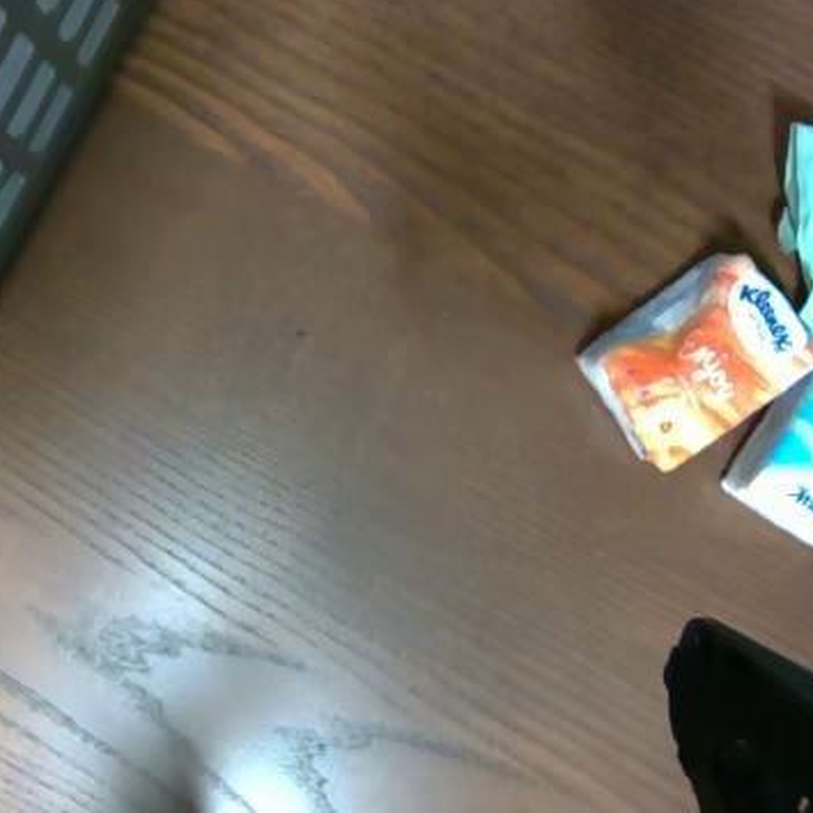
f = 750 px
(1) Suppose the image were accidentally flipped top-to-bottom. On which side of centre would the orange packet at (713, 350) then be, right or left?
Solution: right
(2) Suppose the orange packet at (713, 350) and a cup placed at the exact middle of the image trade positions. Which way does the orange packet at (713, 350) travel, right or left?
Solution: left
